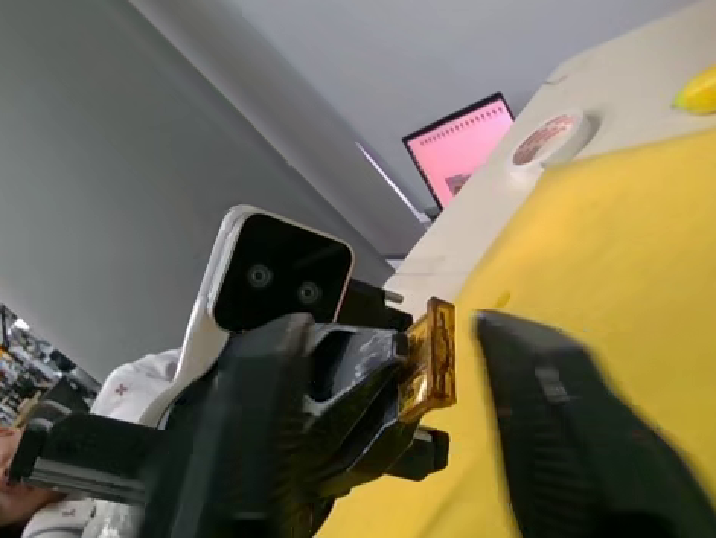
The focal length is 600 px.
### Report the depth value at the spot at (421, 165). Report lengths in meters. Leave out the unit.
1.347

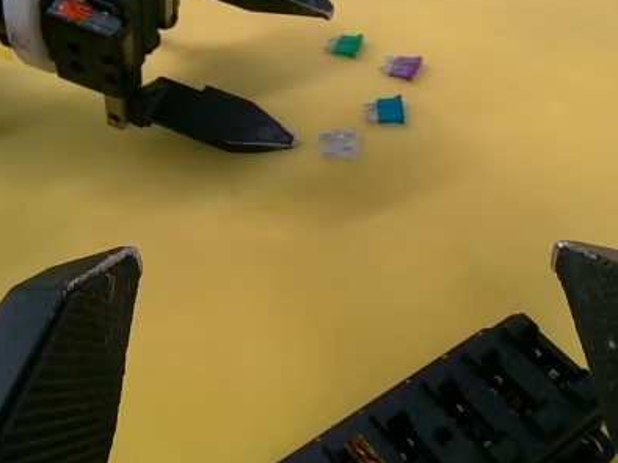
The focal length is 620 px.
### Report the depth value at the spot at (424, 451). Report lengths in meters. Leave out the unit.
0.157

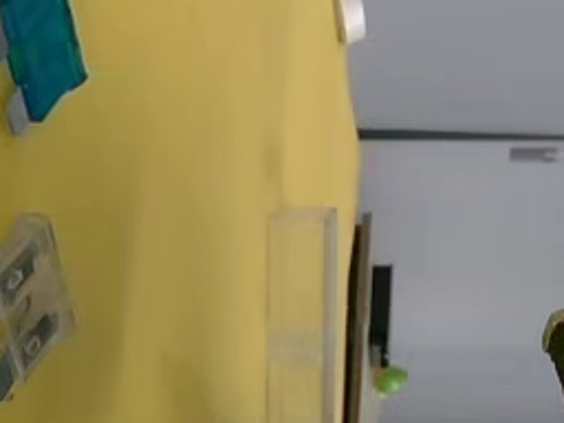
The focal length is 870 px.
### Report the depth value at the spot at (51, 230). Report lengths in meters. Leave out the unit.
0.117

